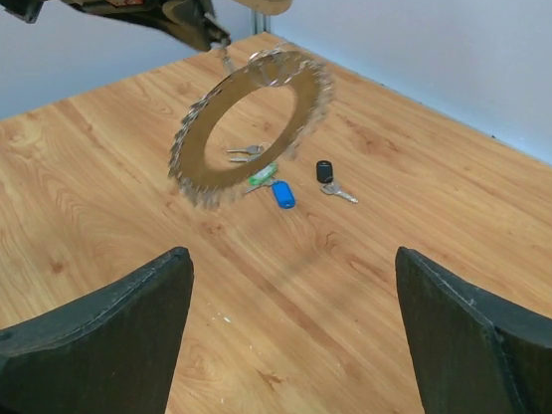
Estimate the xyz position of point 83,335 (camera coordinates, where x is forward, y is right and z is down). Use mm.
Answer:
(77, -34, 23)

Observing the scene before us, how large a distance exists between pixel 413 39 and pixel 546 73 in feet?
0.718

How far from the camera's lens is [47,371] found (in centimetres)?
6.5

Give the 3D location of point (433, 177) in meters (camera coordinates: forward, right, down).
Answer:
(0.574, 0.216, -0.040)

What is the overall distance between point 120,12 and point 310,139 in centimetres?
44.6

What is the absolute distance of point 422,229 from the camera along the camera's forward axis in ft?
1.657

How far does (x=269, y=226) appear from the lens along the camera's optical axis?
51.1 cm

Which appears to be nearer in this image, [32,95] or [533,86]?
[533,86]

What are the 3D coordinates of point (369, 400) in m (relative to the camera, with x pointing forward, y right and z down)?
(0.361, 0.080, 0.166)

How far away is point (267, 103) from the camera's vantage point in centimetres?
71.3

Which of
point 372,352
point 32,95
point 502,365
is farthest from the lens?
point 32,95

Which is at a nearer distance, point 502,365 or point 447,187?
point 502,365

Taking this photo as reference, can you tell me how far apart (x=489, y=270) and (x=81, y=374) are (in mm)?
471

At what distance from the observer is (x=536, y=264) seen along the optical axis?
464mm

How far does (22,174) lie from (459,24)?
0.662 m

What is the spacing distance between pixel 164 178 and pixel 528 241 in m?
0.462

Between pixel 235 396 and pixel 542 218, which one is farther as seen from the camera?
pixel 542 218

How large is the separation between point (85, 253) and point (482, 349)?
476 mm

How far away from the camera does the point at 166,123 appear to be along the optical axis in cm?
66.9

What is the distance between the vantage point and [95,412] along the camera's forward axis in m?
0.080

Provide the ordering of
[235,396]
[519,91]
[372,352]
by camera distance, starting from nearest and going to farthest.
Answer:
[235,396], [372,352], [519,91]

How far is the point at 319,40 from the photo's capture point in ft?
2.834

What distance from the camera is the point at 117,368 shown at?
0.089 metres
